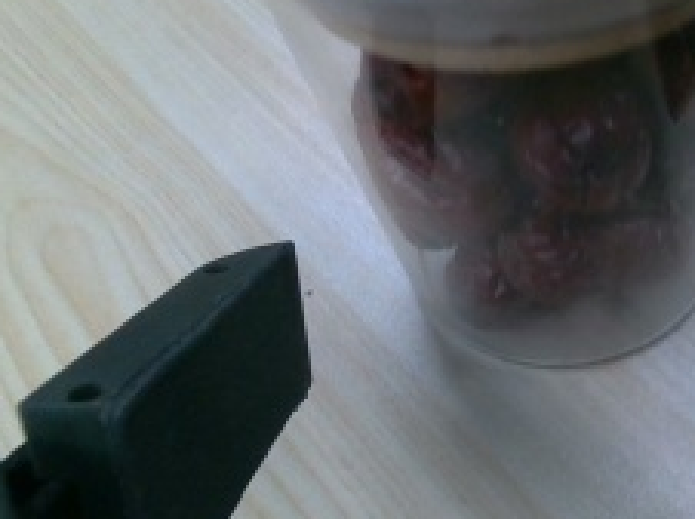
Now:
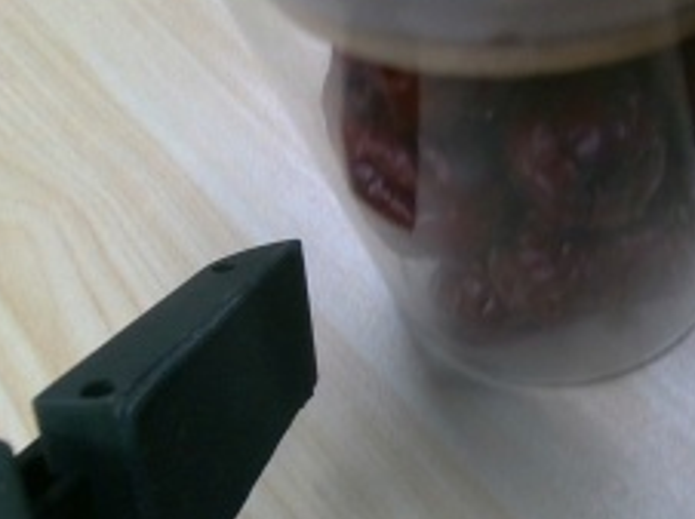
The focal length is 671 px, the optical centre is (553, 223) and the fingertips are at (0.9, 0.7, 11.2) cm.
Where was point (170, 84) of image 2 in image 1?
[212, 100]
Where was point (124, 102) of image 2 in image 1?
[170, 117]
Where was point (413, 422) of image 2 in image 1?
[431, 401]
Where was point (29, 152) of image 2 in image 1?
[85, 162]
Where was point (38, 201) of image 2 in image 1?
[92, 205]
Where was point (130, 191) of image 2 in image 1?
[176, 197]
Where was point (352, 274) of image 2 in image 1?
[376, 269]
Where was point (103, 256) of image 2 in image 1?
[151, 255]
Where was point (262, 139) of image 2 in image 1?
[294, 149]
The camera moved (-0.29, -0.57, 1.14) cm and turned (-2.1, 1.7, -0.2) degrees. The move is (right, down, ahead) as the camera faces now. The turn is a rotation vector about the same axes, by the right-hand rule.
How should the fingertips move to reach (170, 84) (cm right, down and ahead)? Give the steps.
Same point in image 1: (212, 100)
Lens distortion: small
With the camera's turn undone = (212, 100) rotated by (2.1, -1.7, 0.2) degrees = (184, 71)
Disparity in x = 184 - 170 = 14 px
Pixels from centre = 184 - 553 = -369 px
Depth = (focal length * move right - pixels from centre * move ahead) / disparity = (671 * (-0.29) - (-369) * 1.14) / 14 = (-194.59 - (-420.66)) / 14 = 226.07 / 14 = 16.1 cm
Right of the camera = (x - centre x) * depth / focal length = (170 - 553) * 16.1 / 671 = -9.2 cm
Down from the camera = (y - centre y) * depth / focal length = (84 - 223) * 16.1 / 671 = -3.3 cm
From the fingertips = (right, down, depth) - fingertips = (-9.2, -3.3, 16.1) - (0.9, 0.7, 11.2) = (-10.1, -4.0, 4.9) cm
Between the fingers? no
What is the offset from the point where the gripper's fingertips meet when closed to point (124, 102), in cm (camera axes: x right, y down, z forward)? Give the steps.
Same point in image 1: (170, 117)
Lens distortion: small
With the camera's turn undone = (170, 117) rotated by (2.1, -1.7, 0.2) degrees = (141, 88)
Disparity in x = 141 - 124 = 17 px
Pixels from centre = 141 - 553 = -412 px
Depth = (focal length * move right - pixels from centre * move ahead) / disparity = (671 * (-0.29) - (-412) * 1.14) / 17 = (-194.59 - (-469.68)) / 17 = 275.09 / 17 = 16.2 cm
Right of the camera ~ -10.5 cm
Down from the camera ~ -3.0 cm
From the fingertips = (right, down, depth) - fingertips = (-10.5, -3.0, 16.2) - (0.9, 0.7, 11.2) = (-11.4, -3.7, 5.0) cm
Between the fingers? no
